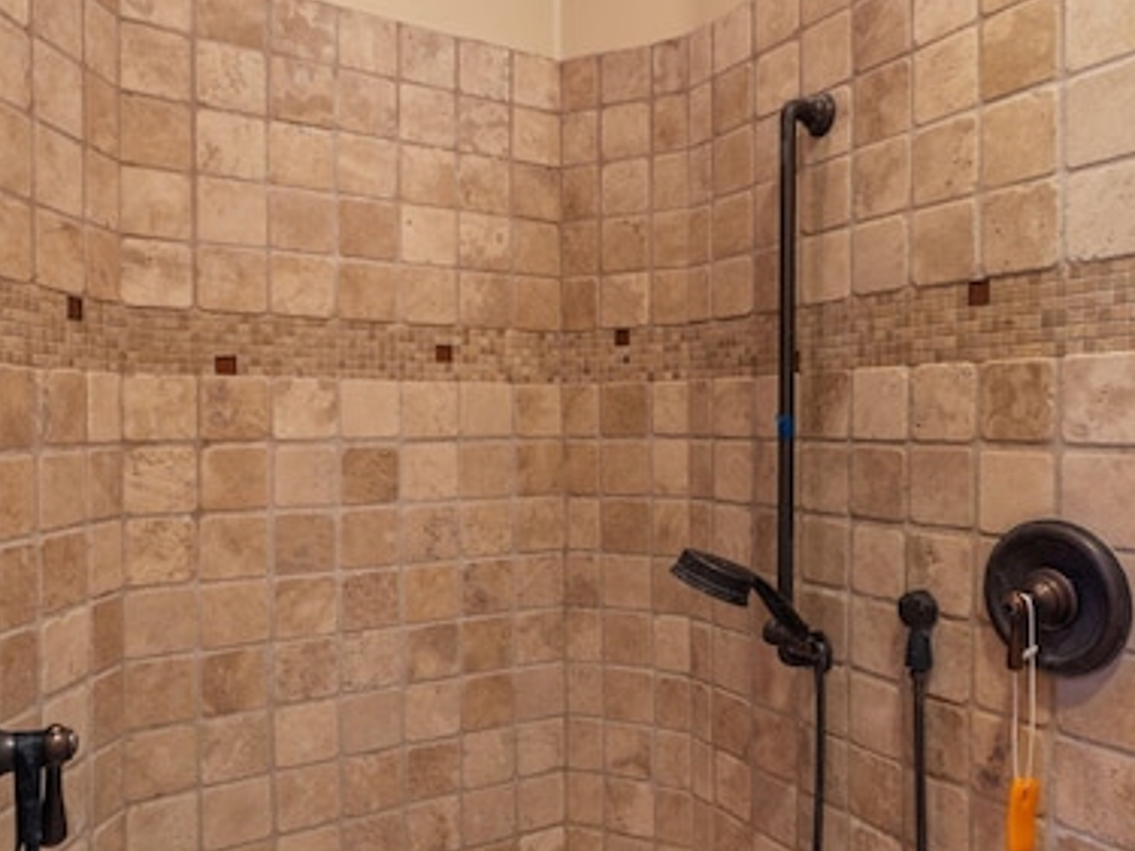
What's the z-distance of the black shower pipe at (788, 337) from the camera? Answer in a sentence.
Answer:
The black shower pipe at (788, 337) appears at a camera distance of 113.2 centimetres.
Give an estimate of the overall length of the handheld shower head at (736, 595). Answer in a sentence.
Answer:
A ruler laid along the handheld shower head at (736, 595) would read about 19.7 centimetres.
